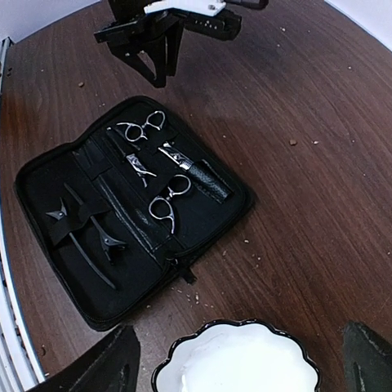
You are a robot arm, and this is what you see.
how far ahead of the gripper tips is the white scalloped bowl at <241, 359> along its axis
about 7.2cm
